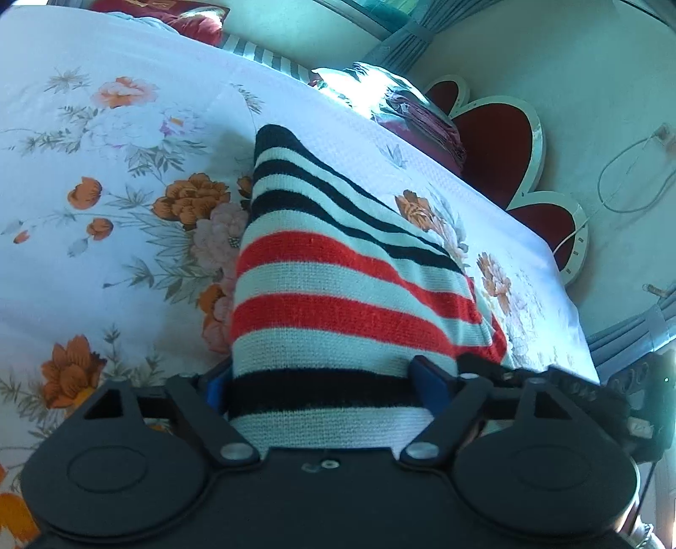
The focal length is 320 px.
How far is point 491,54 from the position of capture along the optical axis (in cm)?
126.0

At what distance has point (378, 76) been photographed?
3.168 ft

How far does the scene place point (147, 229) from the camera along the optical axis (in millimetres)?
153

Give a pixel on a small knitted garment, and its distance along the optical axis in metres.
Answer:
[320, 275], 0.138 metres

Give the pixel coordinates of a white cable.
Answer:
(601, 199)

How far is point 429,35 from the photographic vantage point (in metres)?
1.267

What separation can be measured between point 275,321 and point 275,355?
0.014 meters

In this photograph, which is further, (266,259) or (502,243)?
(502,243)

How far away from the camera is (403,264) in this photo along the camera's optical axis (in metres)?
0.198

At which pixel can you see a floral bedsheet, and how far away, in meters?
[105,169], 0.152 meters

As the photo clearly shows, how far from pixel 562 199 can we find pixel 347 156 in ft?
3.315

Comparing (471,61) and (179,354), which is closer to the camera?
(179,354)

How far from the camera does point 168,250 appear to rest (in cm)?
15.5

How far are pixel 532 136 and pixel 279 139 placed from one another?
1.300m

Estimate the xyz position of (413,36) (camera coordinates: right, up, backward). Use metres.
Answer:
(0.458, 1.375, -1.279)

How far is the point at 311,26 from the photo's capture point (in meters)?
1.250

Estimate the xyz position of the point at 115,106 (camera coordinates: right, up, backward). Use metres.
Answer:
(-0.173, 0.145, -0.177)

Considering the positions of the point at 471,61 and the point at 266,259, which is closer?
the point at 266,259

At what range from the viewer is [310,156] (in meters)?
0.221

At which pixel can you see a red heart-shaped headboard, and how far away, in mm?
(503, 144), 1139 mm

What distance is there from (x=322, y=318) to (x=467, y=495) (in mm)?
91
